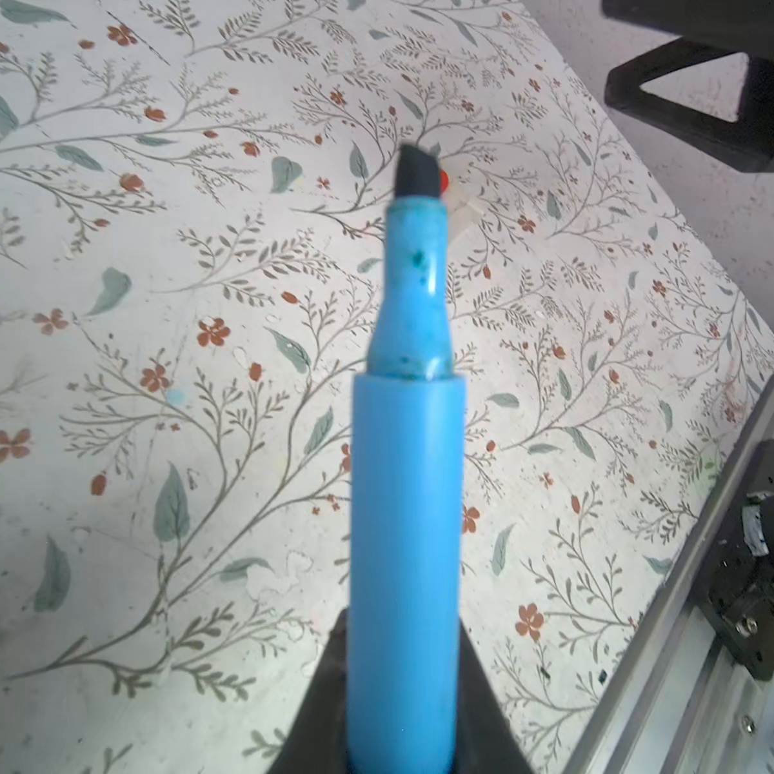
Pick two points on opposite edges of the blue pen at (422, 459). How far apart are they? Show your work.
True size ≈ 1.4 cm
Edges: (353, 458), (464, 461)
Apparent size = √((464 - 353)² + (461 - 458)²) = 111 px
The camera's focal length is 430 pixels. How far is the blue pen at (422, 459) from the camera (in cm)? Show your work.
Distance = focal length × true size / apparent size = 430 × 1.4 / 111 = 5.4 cm
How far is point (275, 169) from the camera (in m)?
0.29
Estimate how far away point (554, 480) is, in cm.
28.9
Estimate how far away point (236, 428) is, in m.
0.22
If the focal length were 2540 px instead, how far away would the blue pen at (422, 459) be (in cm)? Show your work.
Distance = focal length × true size / apparent size = 2540 × 1.4 / 111 = 32.0 cm
